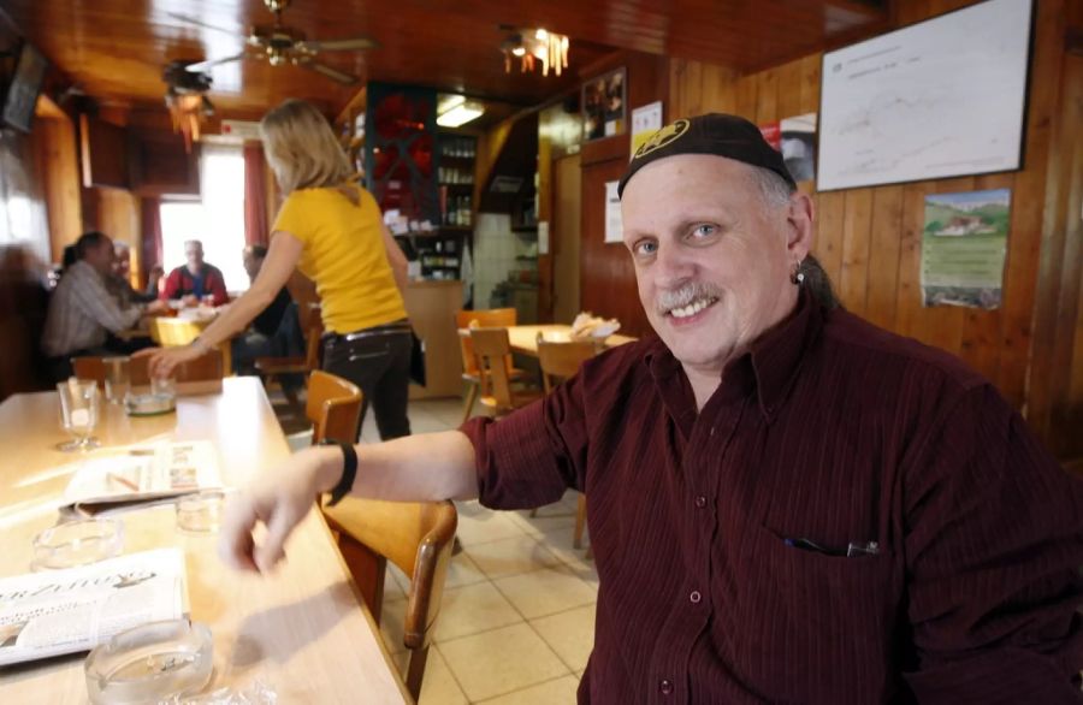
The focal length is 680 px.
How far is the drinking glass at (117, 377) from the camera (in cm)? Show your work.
Endpoints: (115, 356), (118, 405)
Actual size ≈ 14.0 cm
Apparent size = √((118 − 115)² + (405 − 356)²) = 49 px
Depth = focal length × actual size ÷ apparent size = 680 × 14.0 ÷ 49 = 194.3 cm
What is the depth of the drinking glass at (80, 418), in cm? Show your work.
Endpoints: (74, 377), (75, 451)
Actual size ≈ 17.4 cm
Apparent size = √((75 − 74)² + (451 − 377)²) = 74 px
Depth = focal length × actual size ÷ apparent size = 680 × 17.4 ÷ 74 = 159.9 cm
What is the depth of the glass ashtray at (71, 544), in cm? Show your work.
Endpoints: (33, 549), (123, 536)
Actual size ≈ 13.0 cm
Apparent size = √((123 − 33)² + (549 − 536)²) = 91 px
Depth = focal length × actual size ÷ apparent size = 680 × 13.0 ÷ 91 = 97.1 cm
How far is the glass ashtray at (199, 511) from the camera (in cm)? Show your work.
Endpoints: (174, 505), (223, 505)
Actual size ≈ 7.8 cm
Apparent size = 223 − 174 = 49 px
Depth = focal length × actual size ÷ apparent size = 680 × 7.8 ÷ 49 = 108.2 cm
